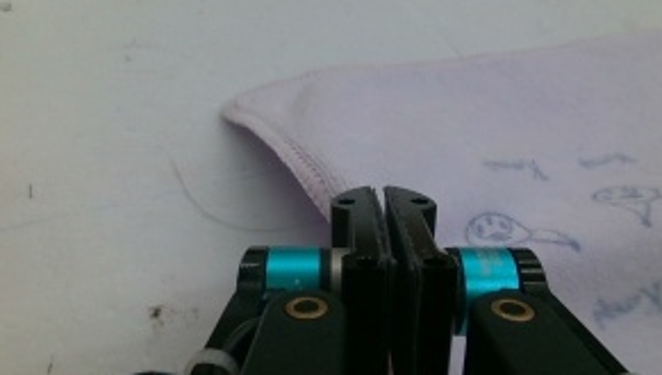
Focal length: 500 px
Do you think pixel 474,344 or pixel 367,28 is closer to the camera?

pixel 474,344

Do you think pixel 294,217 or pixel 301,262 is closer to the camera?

pixel 301,262

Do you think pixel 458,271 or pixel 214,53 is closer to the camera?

pixel 458,271

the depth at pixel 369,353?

approximately 8.1 cm

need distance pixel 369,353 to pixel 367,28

approximately 19.2 cm

